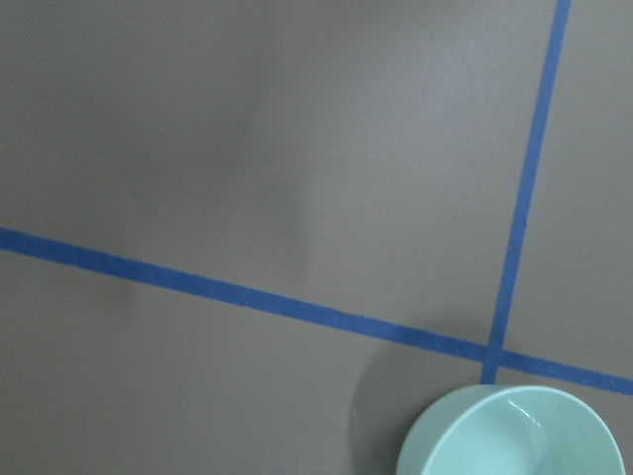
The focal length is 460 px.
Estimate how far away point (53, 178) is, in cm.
22.1
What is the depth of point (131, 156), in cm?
22.9
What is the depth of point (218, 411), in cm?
23.5
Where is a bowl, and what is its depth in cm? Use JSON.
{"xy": [489, 429], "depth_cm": 26.5}
